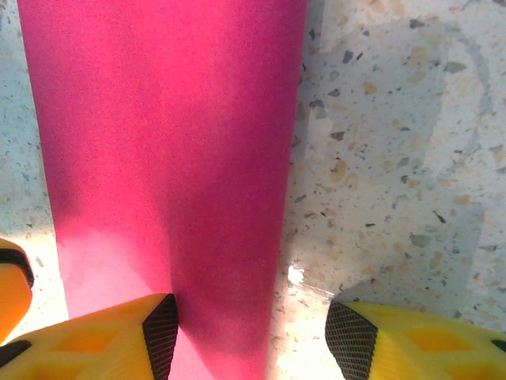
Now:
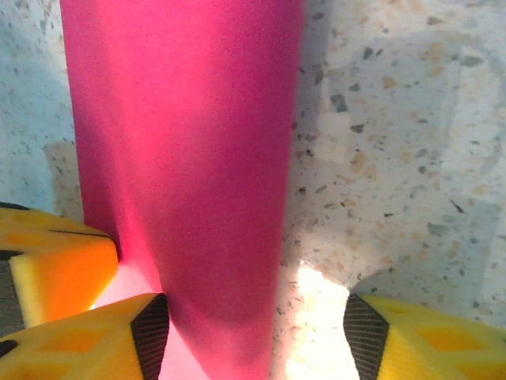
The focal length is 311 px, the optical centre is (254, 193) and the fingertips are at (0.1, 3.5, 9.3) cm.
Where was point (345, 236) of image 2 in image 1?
[325, 246]
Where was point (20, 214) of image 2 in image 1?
out of view
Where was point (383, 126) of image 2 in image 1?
[364, 133]
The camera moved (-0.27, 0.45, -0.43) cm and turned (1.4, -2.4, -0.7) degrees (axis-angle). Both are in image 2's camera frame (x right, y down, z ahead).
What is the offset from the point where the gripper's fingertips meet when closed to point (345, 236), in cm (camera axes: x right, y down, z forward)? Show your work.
In image 1: (325, 246)
Lens distortion: small
Corrected for the turn = (325, 246) rotated by (-1.4, 2.4, 0.7) degrees = (338, 255)
Shift in y = 255 − 236 = 19 px
Pixels from centre = 255 − 193 = 62 px
Depth = (focal length × move down − pixels from centre × move ahead) / shift = (311 × 0.45 − 62 × (-0.43)) / 19 = (139.95 − (-26.66)) / 19 = 166.61 / 19 = 8.8 cm
Right of the camera = (x − centre x) × depth / focal length = (345 − 254) × 8.8 / 311 = 2.6 cm
Down from the camera = (y − centre y) × depth / focal length = (236 − 193) × 8.8 / 311 = 1.2 cm
Offset = (right, down, depth) − fingertips = (2.6, 1.2, 8.8) − (0.1, 3.5, 9.3) = (2.5, -2.3, -0.5) cm
Between the fingers? no
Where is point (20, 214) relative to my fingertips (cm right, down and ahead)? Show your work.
In image 1: out of view, so can't triangulate
Depth ≈ 11.1 cm
Right of the camera ≈ -8.5 cm
Down from the camera ≈ 0.8 cm
Offset = (right, down, depth) − fingertips = (-8.5, 0.8, 11.1) − (0.1, 3.5, 9.3) = (-8.6, -2.7, 1.8) cm
Between the fingers? no
